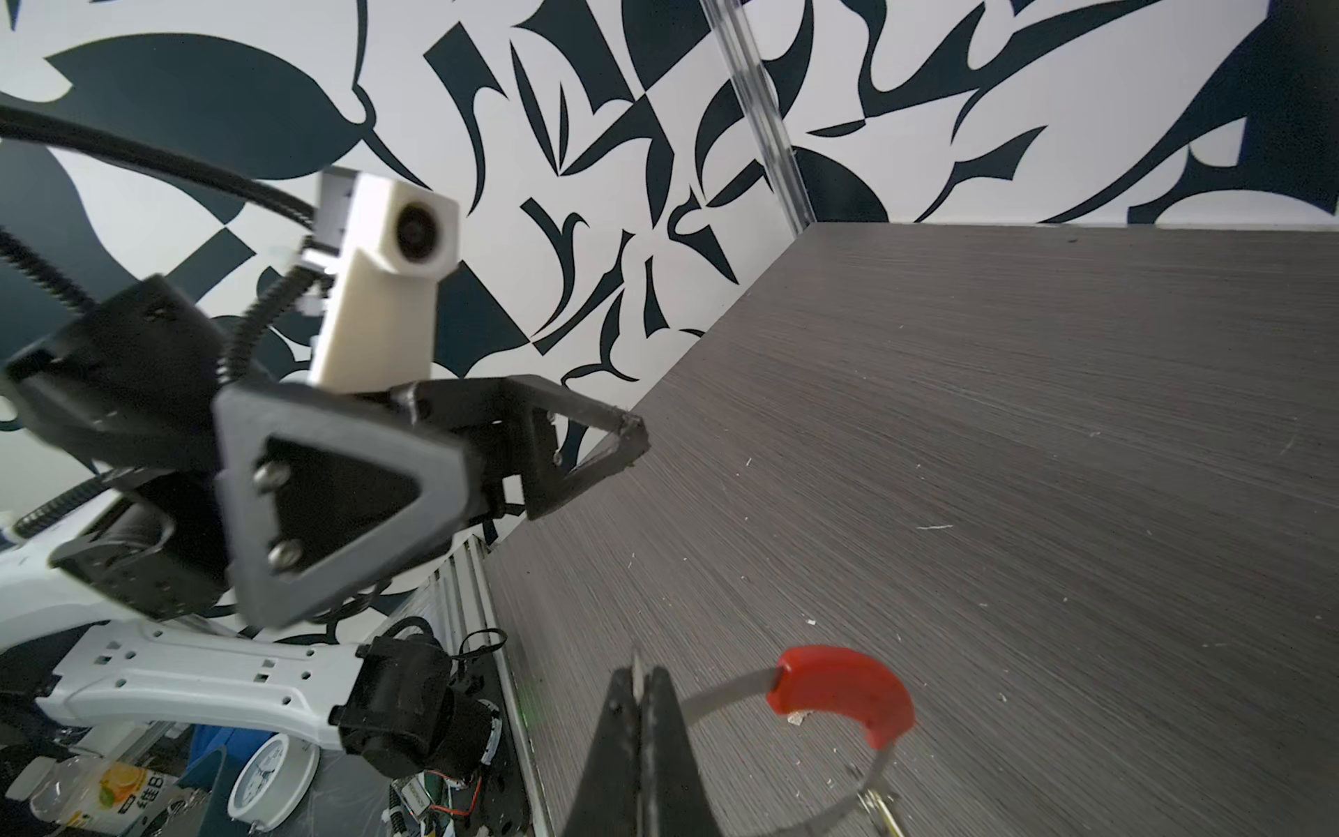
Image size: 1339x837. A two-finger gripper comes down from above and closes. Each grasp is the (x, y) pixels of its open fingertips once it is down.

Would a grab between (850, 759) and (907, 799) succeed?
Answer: Yes

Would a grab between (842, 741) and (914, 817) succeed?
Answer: Yes

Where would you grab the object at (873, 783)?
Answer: [[853, 758], [902, 799]]

